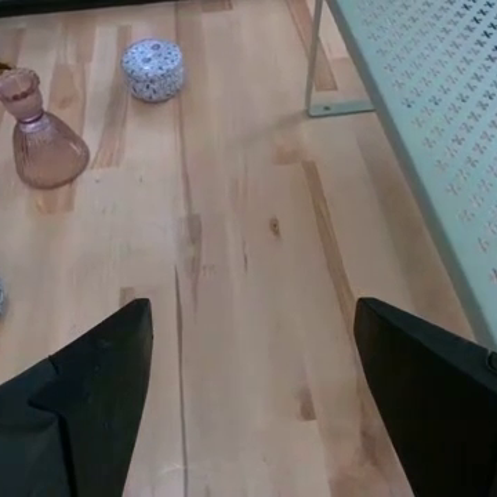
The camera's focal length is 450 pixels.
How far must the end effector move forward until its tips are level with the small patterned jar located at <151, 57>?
384 mm
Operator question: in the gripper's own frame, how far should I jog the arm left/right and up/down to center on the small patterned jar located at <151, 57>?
left 82 mm, then up 77 mm
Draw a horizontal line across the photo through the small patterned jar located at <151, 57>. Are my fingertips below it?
yes
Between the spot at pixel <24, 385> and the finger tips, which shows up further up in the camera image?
the finger tips
